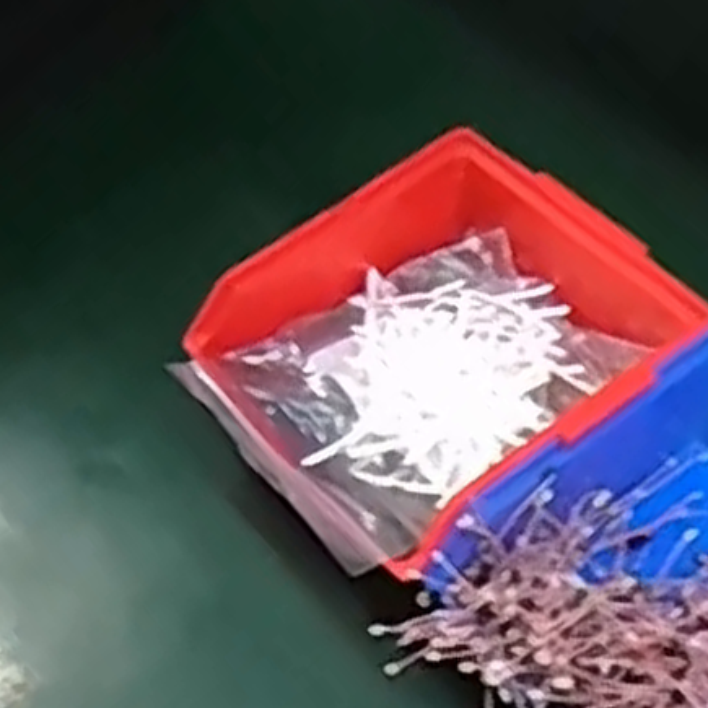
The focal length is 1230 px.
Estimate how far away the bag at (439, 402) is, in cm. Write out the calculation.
Opposite edges: (244, 461), (510, 243)
Actual size ≈ 12.0 cm
Apparent size = √((510 - 244)² + (461 - 243)²) = 344 px
Depth = focal length · actual size / apparent size = 1230 · 12.0 / 344 = 42.9 cm
